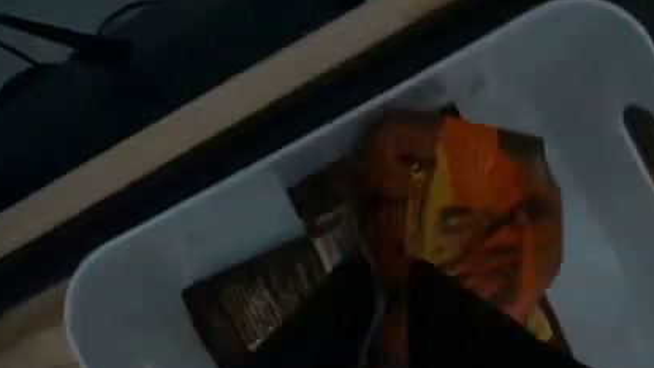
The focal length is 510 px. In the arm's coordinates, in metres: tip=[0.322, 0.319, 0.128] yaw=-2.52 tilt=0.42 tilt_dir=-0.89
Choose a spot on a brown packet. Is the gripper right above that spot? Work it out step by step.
Brown packet: pixel (262, 297)
Going straight down, the gripper lands at: (367, 259)
Error right in the image ~ -0.044 m
Error up in the image ~ -0.013 m
Image right, in the arm's axes = (cos(yaw), sin(yaw)) = (cos(-2.52), sin(-2.52)) = (-0.813, -0.582)
Image up, in the arm's axes = (-sin(yaw), cos(yaw)) = (0.582, -0.813)
Move = error right * image right + error up * image up = -0.044 * (-0.813, -0.582) + (-0.013) * (0.582, -0.813) = (0.028, 0.036) m
New position = tip + move = (0.322, 0.319) + (0.028, 0.036) = (0.350, 0.355) m
Distance to move = sqrt(0.028**2 + 0.036**2) = 0.046 m
Lined up (within 0.02 m)? 0.046 >= 0.02, so no
